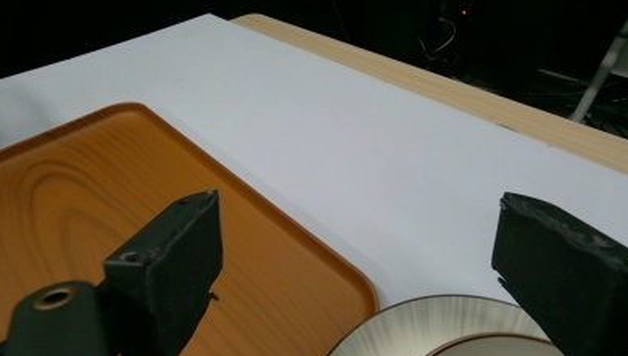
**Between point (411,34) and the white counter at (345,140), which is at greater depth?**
Point (411,34) is the farther one.

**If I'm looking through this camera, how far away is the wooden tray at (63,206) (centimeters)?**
Somewhere near 31 cm.

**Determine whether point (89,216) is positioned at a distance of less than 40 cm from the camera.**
yes

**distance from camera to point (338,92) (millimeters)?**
Its depth is about 428 mm.

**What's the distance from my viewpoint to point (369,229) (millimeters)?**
It's about 274 mm away.

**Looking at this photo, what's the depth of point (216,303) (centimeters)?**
About 23 cm.

